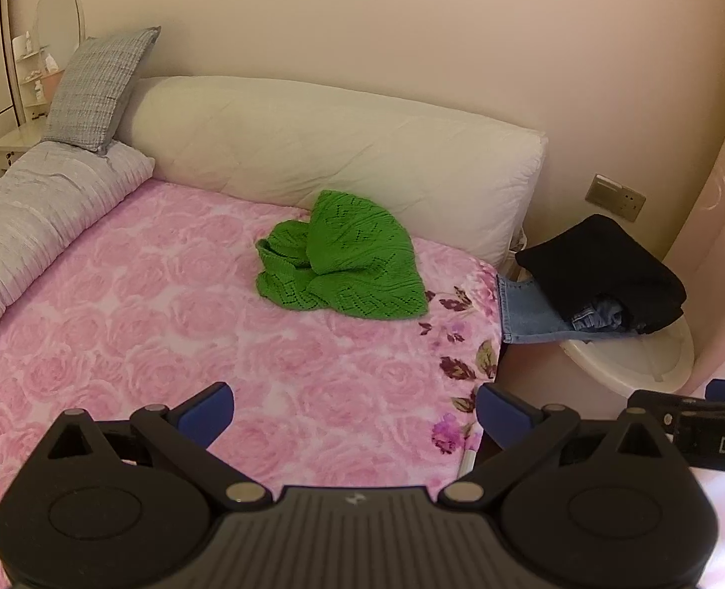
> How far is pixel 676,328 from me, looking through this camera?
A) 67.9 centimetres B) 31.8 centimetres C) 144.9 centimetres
A
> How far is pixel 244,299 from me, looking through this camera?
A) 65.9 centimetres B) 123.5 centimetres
A
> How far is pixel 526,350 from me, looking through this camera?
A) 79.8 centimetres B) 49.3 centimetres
A
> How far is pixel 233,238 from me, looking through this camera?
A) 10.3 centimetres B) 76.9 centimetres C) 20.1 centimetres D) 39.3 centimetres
B
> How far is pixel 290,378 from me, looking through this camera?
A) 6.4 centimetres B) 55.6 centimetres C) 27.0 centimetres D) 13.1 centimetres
B
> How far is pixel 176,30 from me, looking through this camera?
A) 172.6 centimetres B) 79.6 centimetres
B
